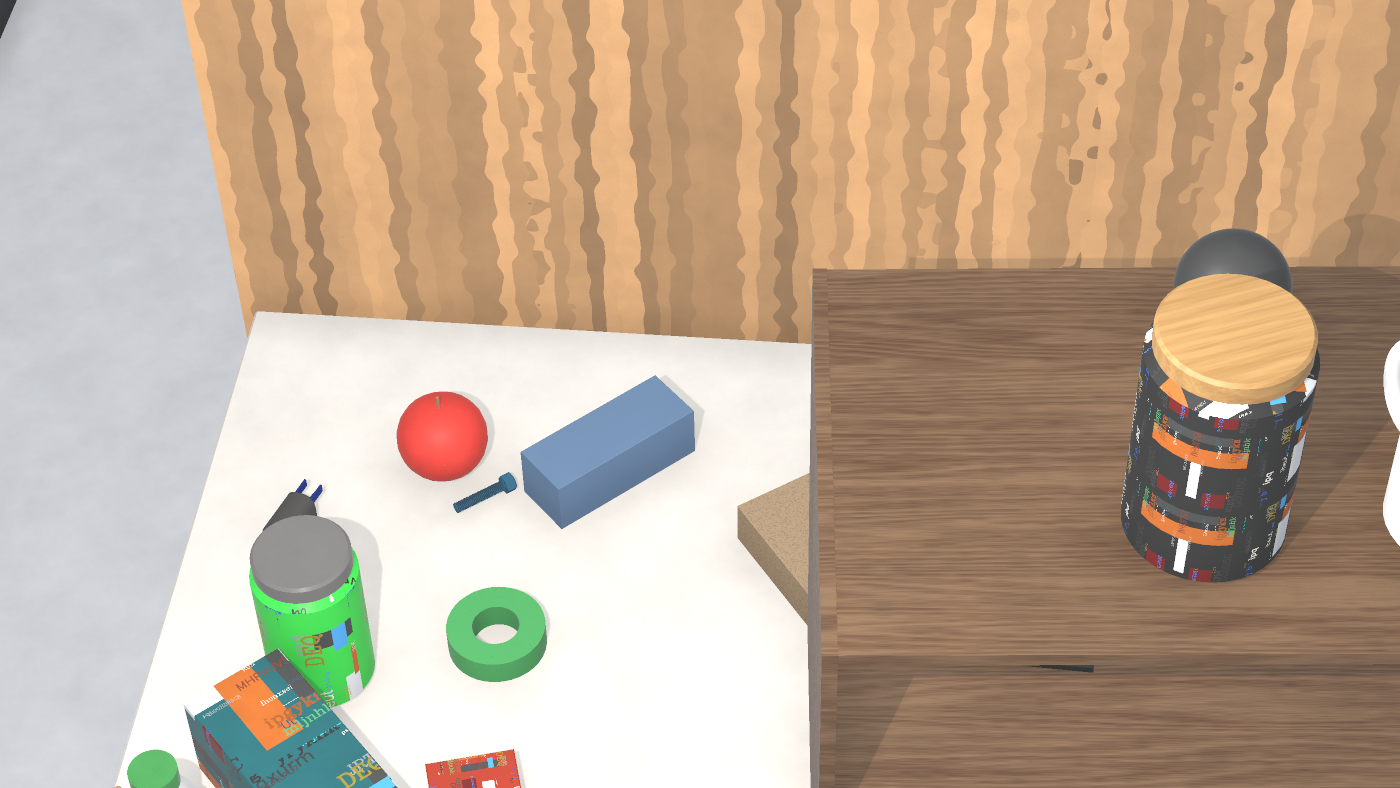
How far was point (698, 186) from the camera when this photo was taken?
1.977m

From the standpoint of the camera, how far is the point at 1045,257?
1992 millimetres

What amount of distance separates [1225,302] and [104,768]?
4.977 feet

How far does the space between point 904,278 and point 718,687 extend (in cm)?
36.2

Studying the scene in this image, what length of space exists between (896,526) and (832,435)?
0.075 m

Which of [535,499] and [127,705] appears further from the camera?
[127,705]

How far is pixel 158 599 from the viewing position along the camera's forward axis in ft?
9.036

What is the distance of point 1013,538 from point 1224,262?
0.202 meters

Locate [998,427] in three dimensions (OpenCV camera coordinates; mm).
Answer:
(167, 19, 1556)

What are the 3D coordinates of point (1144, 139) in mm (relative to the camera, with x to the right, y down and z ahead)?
(304, -174, 1903)

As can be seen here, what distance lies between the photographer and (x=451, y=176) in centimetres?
199.4

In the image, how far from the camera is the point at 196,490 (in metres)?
2.852

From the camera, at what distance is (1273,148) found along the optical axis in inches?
74.68

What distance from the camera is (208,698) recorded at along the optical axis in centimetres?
177.4

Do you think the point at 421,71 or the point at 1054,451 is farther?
the point at 421,71

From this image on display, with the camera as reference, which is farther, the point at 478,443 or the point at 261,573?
the point at 478,443

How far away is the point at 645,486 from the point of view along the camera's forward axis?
1.986m
